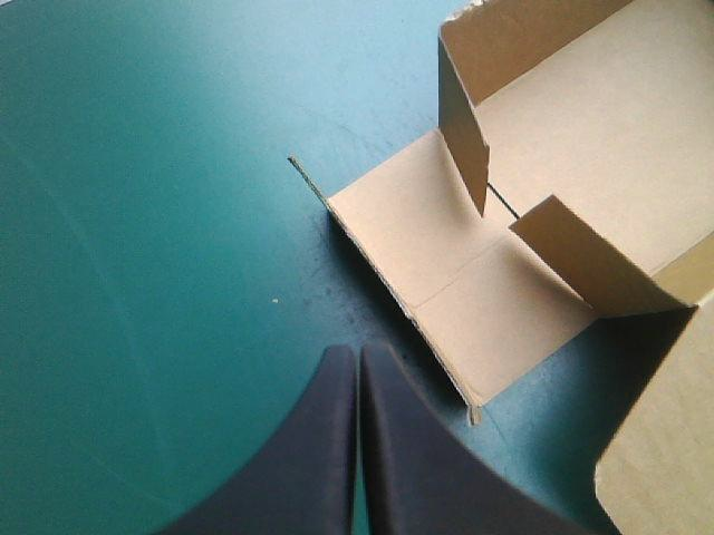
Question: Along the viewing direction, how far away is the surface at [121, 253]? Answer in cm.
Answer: 38.3

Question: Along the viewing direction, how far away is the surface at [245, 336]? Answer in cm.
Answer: 36.3

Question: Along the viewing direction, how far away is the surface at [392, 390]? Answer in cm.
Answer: 9.4

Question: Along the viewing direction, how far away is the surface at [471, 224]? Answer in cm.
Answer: 37.6

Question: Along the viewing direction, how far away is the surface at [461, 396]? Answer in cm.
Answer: 34.8

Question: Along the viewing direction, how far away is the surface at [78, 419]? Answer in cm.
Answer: 35.1

